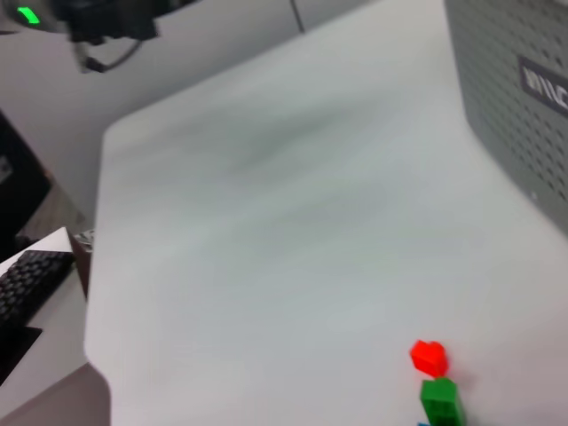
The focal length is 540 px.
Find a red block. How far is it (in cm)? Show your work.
Position in the image: (429, 355)
Edge pixels: (412, 348), (448, 366)
Span in the image = sqrt((448 - 412)**2 + (366 - 348)**2) = 40 px
True span ~ 2.0 cm
Depth = focal length * true span / span in the image = 540 * 2.0 / 40 = 27.0 cm
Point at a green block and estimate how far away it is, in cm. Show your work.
Position in the image: (438, 394)
Edge pixels: (424, 409), (459, 398)
Span in the image = sqrt((459 - 424)**2 + (409 - 398)**2) = 37 px
True span ~ 1.8 cm
Depth = focal length * true span / span in the image = 540 * 1.8 / 37 = 26.3 cm
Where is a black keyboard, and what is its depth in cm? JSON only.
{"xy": [38, 272], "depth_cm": 82.4}
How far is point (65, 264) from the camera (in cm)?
84.3
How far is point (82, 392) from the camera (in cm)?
71.2
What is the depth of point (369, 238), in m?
0.381
